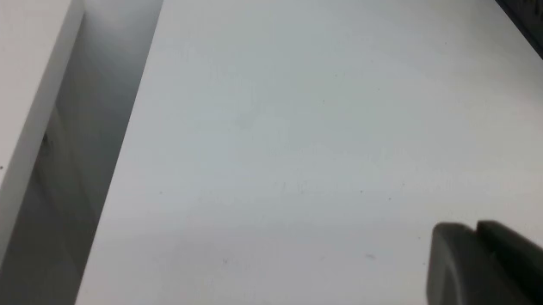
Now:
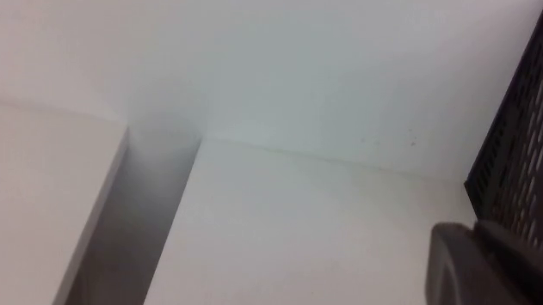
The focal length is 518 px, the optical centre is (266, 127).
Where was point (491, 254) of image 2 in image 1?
on the gripper
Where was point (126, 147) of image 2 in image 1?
[83, 12]
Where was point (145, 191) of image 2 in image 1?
[120, 64]
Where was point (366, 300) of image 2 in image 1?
[390, 101]
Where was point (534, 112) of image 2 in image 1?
out of view
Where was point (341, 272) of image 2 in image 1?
[356, 81]
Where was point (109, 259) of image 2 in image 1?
[103, 154]
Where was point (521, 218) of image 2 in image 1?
out of view
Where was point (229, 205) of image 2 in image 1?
[212, 40]
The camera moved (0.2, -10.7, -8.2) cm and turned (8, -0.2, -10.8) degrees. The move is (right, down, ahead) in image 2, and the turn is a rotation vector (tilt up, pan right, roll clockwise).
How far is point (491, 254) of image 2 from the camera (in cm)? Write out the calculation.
Match in image 1: it moves with the camera, so can't triangulate
Estimated depth ≈ 9.3 cm
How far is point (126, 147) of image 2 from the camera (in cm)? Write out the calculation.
Match in image 1: (83, 12)
Lens distortion: small
Without the rotation = (83, 12) rotated by (-8, 0.2, 10.8) degrees = (107, 55)
Shift in y = 55 - 147 = -92 px
Pixels from centre = 55 - 127 = -72 px
Depth = (focal length * move down - pixels from centre * move ahead) / shift = (518 * (-10.7) - (-72) * (-8.2)) / (-92) = (-5542.6 - 590.4) / (-92) = -6133 / (-92) = 66.7 cm
